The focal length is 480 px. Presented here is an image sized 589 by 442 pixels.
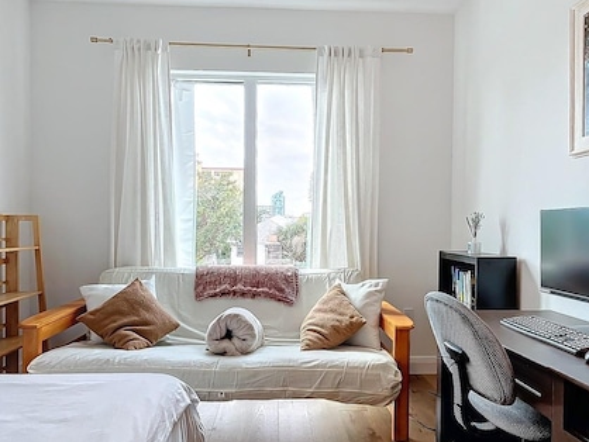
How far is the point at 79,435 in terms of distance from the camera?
3.57 feet

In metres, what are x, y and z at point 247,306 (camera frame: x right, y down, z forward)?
(-0.31, 0.57, 3.17)

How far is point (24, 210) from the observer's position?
3572mm

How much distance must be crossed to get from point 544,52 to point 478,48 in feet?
2.91

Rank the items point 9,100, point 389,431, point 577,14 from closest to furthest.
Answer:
point 577,14, point 389,431, point 9,100

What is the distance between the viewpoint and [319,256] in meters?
3.59

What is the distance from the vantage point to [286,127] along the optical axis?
380 centimetres

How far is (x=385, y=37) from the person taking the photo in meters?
3.79

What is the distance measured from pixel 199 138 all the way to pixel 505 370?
2869mm

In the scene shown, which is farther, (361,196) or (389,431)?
(361,196)

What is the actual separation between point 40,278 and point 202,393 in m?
1.69

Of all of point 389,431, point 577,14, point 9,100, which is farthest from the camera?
point 9,100

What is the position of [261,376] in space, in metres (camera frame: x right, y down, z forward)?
(-0.17, 0.80, 2.43)

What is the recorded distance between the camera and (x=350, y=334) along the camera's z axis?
2.77 metres

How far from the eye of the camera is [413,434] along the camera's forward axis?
8.95 ft

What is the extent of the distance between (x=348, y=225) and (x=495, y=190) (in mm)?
1037

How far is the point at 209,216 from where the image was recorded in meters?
3.71

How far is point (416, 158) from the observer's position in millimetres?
3806

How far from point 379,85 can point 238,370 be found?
2405mm

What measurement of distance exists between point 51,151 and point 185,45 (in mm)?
1277

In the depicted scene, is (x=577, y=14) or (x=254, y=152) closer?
(x=577, y=14)

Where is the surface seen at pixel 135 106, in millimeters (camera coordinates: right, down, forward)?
(-1151, -827, 3544)

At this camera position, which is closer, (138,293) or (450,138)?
(138,293)
